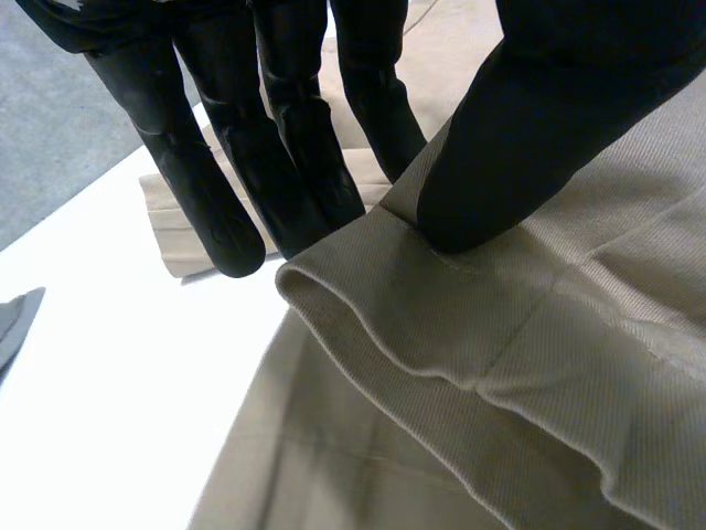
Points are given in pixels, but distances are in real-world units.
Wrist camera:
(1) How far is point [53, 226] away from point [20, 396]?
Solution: 0.364 m
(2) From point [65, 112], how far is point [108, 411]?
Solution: 0.555 m
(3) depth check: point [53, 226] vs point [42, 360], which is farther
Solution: point [53, 226]
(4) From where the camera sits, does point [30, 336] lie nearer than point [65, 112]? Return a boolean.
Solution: true
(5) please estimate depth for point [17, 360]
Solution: 0.326 m
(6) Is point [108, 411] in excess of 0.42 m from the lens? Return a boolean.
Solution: false
